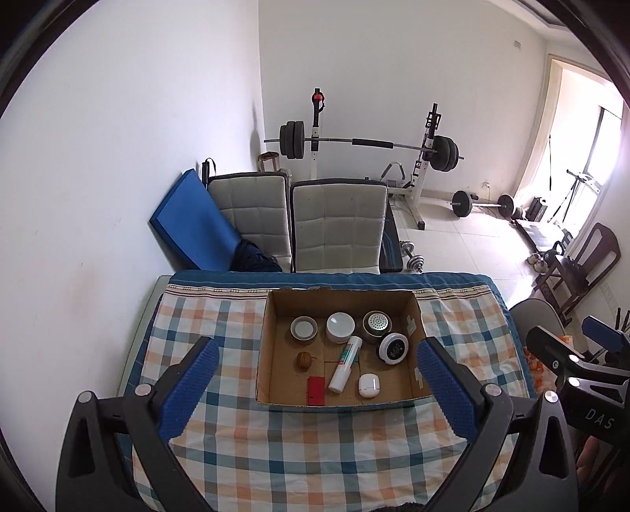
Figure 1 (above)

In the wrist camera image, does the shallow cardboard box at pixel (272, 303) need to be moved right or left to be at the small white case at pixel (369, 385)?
Right.

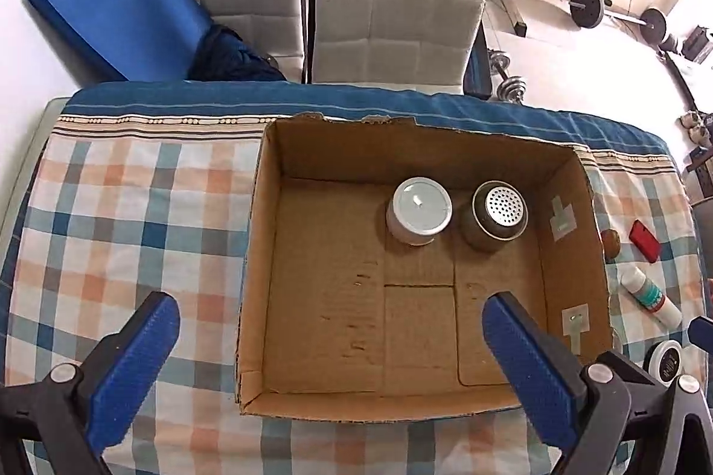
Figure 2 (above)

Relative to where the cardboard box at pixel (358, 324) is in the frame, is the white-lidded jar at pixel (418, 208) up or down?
Up.

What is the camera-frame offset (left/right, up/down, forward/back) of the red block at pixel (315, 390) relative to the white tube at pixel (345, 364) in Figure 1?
Left: 6.0 cm, then down: 4.7 cm, then back: 2.1 cm.

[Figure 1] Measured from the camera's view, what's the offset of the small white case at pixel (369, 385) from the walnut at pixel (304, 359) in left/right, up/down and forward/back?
Right: 12.6 cm, then down: 4.6 cm, then back: 3.3 cm.

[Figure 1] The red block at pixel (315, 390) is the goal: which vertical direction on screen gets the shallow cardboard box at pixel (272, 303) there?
Down.

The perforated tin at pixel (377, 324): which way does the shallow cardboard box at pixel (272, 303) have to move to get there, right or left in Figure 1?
Right.

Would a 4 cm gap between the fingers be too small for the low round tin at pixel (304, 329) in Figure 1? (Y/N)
Y.

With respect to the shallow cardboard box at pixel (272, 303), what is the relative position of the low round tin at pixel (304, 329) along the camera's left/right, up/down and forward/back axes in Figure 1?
Right: 6.7 cm, then down: 5.6 cm, then forward: 0.9 cm.

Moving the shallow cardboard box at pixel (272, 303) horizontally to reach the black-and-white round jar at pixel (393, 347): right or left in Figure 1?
Right.

